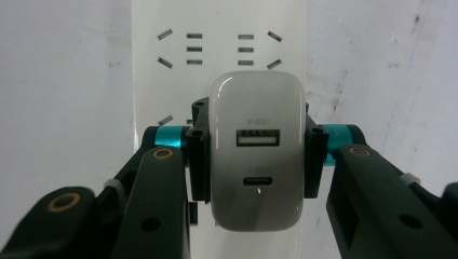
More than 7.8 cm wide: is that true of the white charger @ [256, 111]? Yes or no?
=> no
